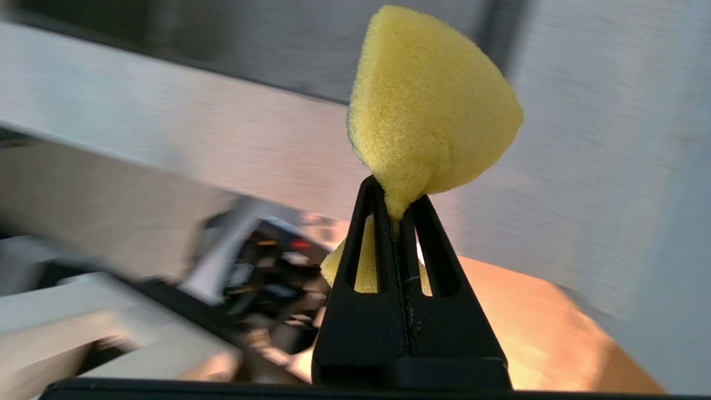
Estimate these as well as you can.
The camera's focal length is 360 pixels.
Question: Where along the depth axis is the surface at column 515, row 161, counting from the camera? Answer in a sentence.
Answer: The surface at column 515, row 161 sits 12 inches from the camera.

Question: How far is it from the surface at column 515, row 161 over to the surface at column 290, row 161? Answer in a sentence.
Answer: The estimated distance from the surface at column 290, row 161 to the surface at column 515, row 161 is 8 inches.

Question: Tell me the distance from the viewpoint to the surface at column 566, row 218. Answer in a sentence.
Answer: Looking through the camera, the surface at column 566, row 218 is about 12 inches away.

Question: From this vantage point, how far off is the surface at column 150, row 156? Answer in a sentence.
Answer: Looking through the camera, the surface at column 150, row 156 is about 14 inches away.

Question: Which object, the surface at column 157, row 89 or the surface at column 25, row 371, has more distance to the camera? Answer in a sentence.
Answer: Seen from the camera, of the surface at column 157, row 89 and the surface at column 25, row 371 the further one is the surface at column 157, row 89.

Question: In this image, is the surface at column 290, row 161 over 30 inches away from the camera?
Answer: No.

